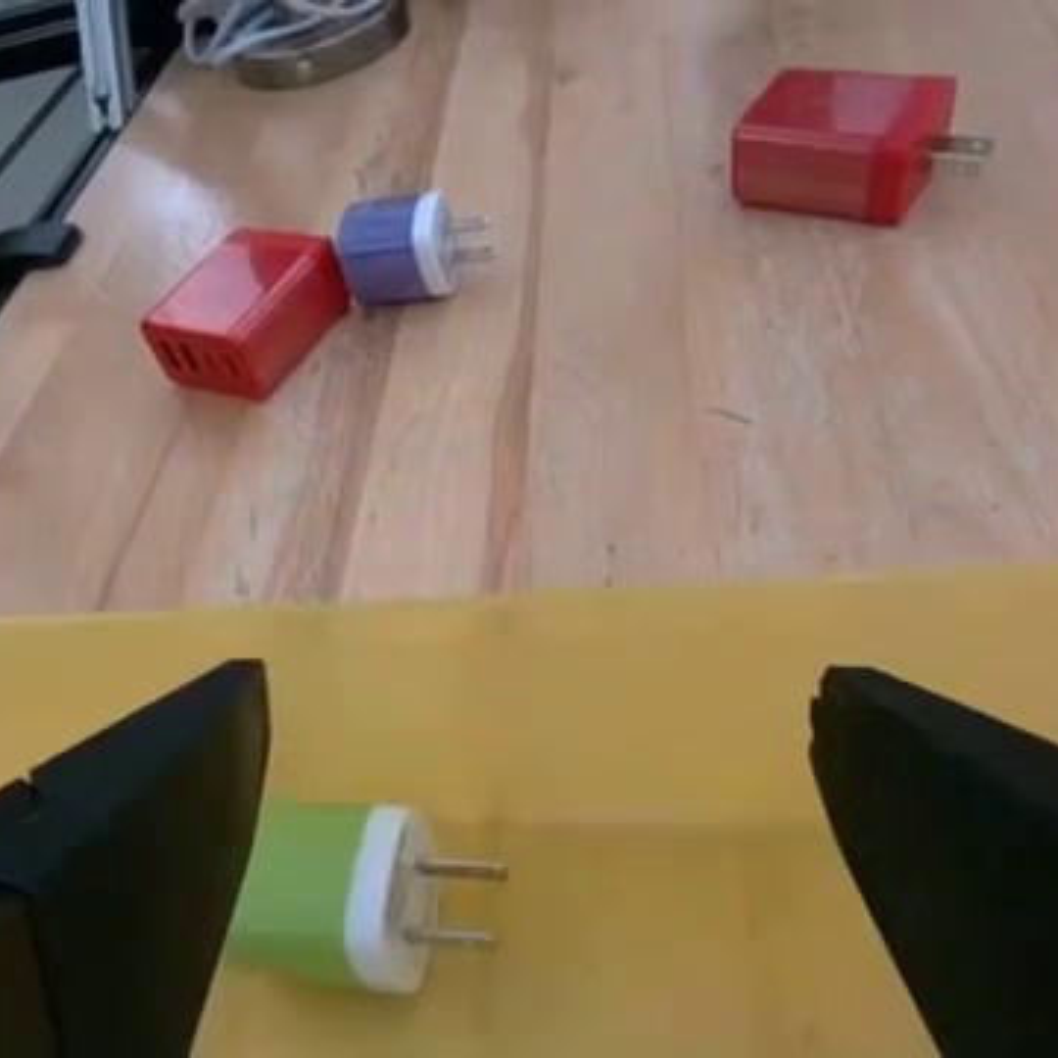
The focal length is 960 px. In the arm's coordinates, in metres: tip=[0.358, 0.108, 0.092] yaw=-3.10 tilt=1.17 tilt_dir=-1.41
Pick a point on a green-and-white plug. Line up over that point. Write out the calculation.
Green-and-white plug: at (336, 900)
Where the gripper would land: (637, 985)
Offset right in the picture ≈ -0.046 m
Offset up in the picture ≈ 0.006 m
Picture right, in the arm's axes = (cos(yaw), sin(yaw)) = (cos(-3.10), sin(-3.10)) = (-0.999, -0.042)
Picture up, in the arm's axes = (-sin(yaw), cos(yaw)) = (0.042, -0.999)
Move = offset right × picture right + offset up × picture up = -0.046 × (-0.999, -0.042) + 0.006 × (0.042, -0.999) = (0.046, -0.004) m
Target = tip + move = (0.358, 0.108) + (0.046, -0.004) = (0.404, 0.104) m
Length of the move = √(0.046² + (-0.004)²) = 0.046 m
Already lined up (within 0.02 m)? 0.046 ≥ 0.02, so no
